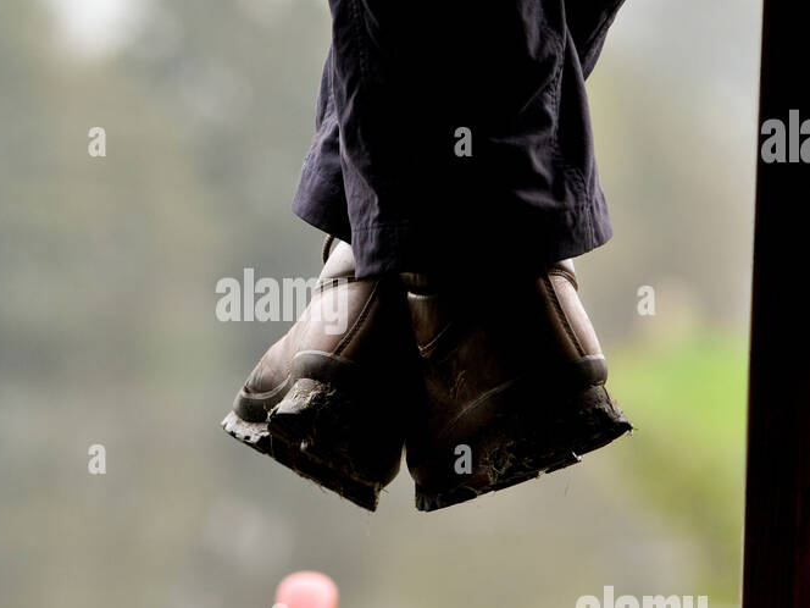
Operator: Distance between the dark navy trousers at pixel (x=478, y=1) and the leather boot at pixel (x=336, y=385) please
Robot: 0.32 metres
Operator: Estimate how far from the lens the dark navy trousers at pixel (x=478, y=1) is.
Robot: 1.72 metres
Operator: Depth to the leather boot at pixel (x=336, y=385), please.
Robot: 1.83 metres
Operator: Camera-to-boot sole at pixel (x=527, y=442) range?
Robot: 1.82 metres
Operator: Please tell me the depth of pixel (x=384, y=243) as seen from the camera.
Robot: 1.77 metres
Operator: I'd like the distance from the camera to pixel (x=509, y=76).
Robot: 1.74 metres
